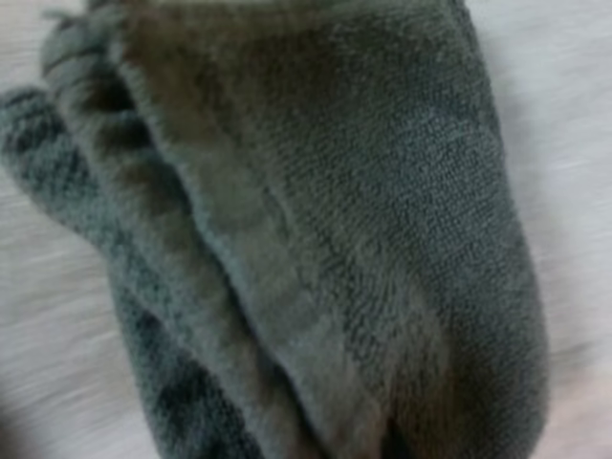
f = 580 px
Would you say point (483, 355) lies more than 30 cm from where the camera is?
no

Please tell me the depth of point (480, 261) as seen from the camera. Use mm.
about 143 mm

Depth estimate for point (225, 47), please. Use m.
about 0.12 m

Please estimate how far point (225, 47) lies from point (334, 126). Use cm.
about 3 cm

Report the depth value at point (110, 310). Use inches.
about 8 in

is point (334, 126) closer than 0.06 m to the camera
no

